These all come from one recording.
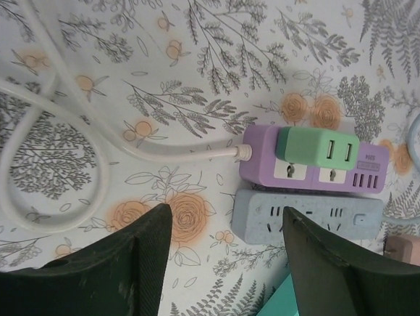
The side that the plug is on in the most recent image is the right.
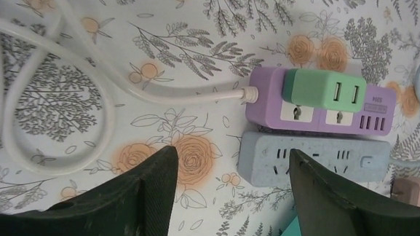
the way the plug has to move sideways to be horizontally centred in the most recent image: left.
